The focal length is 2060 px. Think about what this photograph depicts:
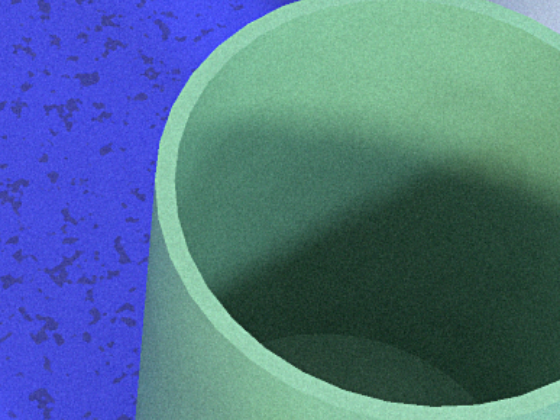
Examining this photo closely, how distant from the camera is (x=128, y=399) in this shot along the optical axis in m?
0.423

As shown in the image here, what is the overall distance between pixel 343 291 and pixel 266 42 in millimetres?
93

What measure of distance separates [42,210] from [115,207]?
0.62 inches

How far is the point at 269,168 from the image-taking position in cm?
37.3

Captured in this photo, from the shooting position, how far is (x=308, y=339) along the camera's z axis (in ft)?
1.413

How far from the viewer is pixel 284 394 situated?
302 millimetres

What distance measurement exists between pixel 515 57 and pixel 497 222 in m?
0.045

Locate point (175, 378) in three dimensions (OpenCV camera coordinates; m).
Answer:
(-0.017, 0.027, 0.330)

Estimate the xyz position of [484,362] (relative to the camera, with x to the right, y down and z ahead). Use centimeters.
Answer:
(4.1, 3.1, 41.5)

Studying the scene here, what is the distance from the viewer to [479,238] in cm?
38.9

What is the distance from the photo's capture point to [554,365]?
0.386m

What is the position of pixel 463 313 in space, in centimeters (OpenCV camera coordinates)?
(3.6, 2.1, 41.0)

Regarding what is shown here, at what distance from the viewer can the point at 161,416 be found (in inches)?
13.65

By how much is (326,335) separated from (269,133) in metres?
0.081

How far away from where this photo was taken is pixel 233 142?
1.166 ft

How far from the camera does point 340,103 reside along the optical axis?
36.4 cm
